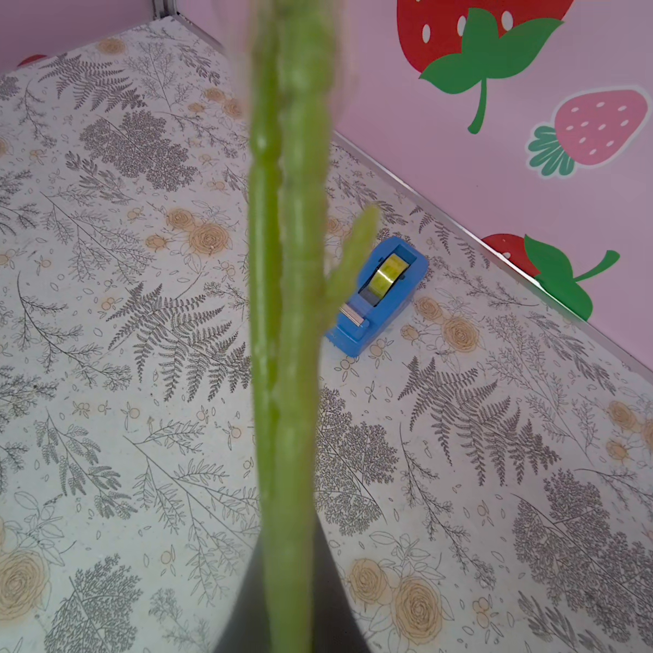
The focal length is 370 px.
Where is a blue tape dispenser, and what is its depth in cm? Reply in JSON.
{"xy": [393, 270], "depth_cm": 34.9}
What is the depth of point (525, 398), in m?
0.37
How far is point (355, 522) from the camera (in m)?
0.30
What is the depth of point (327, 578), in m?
0.07
